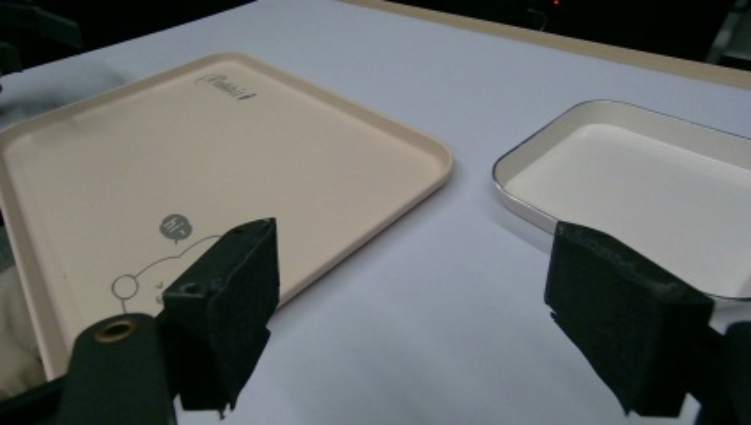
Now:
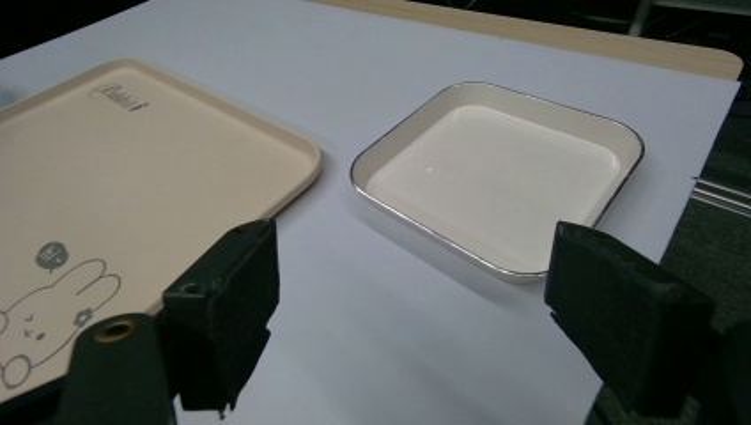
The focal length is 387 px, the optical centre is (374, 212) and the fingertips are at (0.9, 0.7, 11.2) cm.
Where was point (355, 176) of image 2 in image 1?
[496, 175]
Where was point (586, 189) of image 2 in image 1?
out of view
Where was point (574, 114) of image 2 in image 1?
[721, 136]
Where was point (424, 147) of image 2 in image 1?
[558, 159]
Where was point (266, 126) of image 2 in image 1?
[387, 125]
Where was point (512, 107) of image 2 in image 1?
[650, 128]
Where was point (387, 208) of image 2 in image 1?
[533, 209]
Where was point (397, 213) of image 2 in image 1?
[544, 215]
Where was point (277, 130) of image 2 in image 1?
[400, 129]
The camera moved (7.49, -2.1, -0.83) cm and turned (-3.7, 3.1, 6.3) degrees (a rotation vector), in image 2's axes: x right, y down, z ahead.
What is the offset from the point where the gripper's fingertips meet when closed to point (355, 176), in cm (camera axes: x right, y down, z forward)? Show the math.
Same point in image 1: (496, 175)
Lens distortion: small
Without the rotation = (496, 175) rotated by (3.7, -3.1, -6.3) degrees = (468, 138)
Disparity in x = 468 − 355 = 113 px
Pixels from centre = 468 − 374 = 94 px
Depth = (focal length × move right − pixels from centre × move ahead) / disparity = (387 × 7.49 − 94 × (-0.83)) / 113 = (2898.63 − (-78.02)) / 113 = 2976.65 / 113 = 26.3 cm
Right of the camera = (x − centre x) × depth / focal length = (355 − 374) × 26.3 / 387 = -1.3 cm
Down from the camera = (y − centre y) × depth / focal length = (176 − 212) × 26.3 / 387 = -2.4 cm
Offset = (right, down, depth) − fingertips = (-1.3, -2.4, 26.3) − (0.9, 0.7, 11.2) = (-2.2, -3.1, 15.1) cm
Would the fingertips close on that exact spot? no
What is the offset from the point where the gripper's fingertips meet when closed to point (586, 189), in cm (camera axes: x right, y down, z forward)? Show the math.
Same point in image 1: out of view, so can't triangulate
Estimated depth ≈ 24.3 cm
Right of the camera = (x − centre x) × depth / focal length = (586 − 374) × 24.3 / 387 = 13.3 cm
Down from the camera = (y − centre y) × depth / focal length = (189 − 212) × 24.3 / 387 = -1.4 cm
Offset = (right, down, depth) − fingertips = (13.3, -1.4, 24.3) − (0.9, 0.7, 11.2) = (12.4, -2.1, 13.1) cm
Would the fingertips close on that exact spot? no
